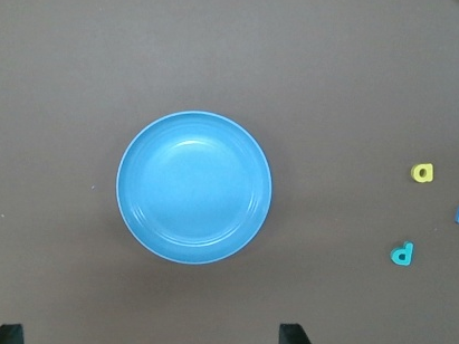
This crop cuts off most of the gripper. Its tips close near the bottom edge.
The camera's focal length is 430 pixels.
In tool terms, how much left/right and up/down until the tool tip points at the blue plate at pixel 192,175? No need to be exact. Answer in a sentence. To line the gripper up with the blue plate at pixel 192,175, it should move 0.03 metres to the right and 0.02 metres up.
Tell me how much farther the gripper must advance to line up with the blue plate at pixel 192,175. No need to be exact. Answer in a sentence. To be level with the blue plate at pixel 192,175, the gripper must still advance 0.41 metres.
